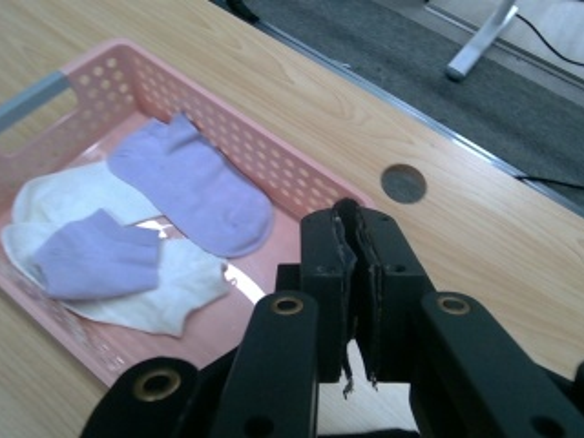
Which is the more faraway one, the point at <59, 232> or the point at <473, 145>? The point at <473, 145>.
Does the point at <70, 194> appear deeper in the image than the point at <114, 364>? Return a boolean. True
i need the depth for the point at <422, 176>
(Unit: centimeters) No need to be exact. 42 centimeters.
distance from camera to the point at <563, 247>? (Unit: centimeters) No need to be exact. 39 centimeters.
